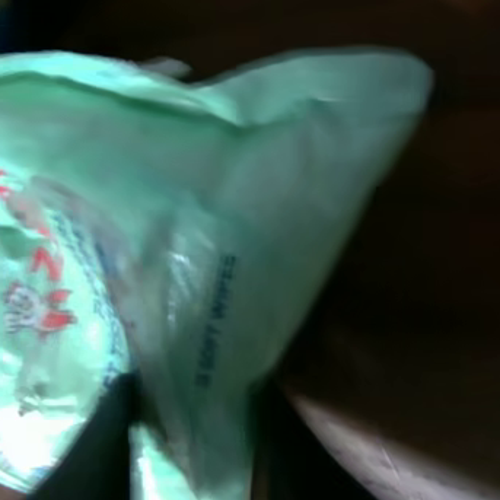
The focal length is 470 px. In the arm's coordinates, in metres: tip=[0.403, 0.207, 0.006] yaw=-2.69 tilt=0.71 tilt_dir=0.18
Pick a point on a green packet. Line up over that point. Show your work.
Green packet: at (171, 193)
Where the gripper would land: (184, 410)
Offset right in the picture: about -0.001 m
Offset up in the picture: about 0.044 m
Picture right, in the arm's axes = (cos(yaw), sin(yaw)) = (cos(-2.69), sin(-2.69)) = (-0.900, -0.436)
Picture up, in the arm's axes = (-sin(yaw), cos(yaw)) = (0.436, -0.900)
Move = offset right * picture right + offset up * picture up = -0.001 * (-0.900, -0.436) + 0.044 * (0.436, -0.900) = (0.020, -0.039) m
Target = tip + move = (0.403, 0.207) + (0.020, -0.039) = (0.423, 0.168) m
Distance to move = sqrt(0.020^2 + (-0.039)^2) = 0.044 m
Lined up before moving (within 0.02 m)? 0.044 >= 0.02, so no
